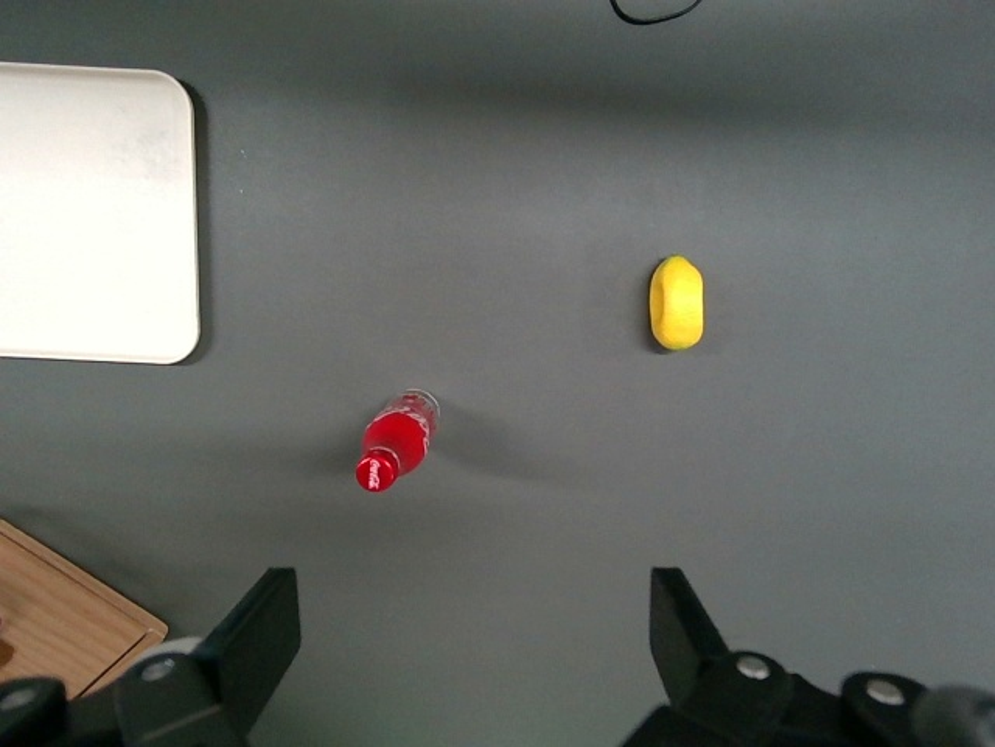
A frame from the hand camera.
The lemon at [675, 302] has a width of 5 cm.
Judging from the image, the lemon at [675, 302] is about 9 cm long.
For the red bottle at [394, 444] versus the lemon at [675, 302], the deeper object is the lemon.
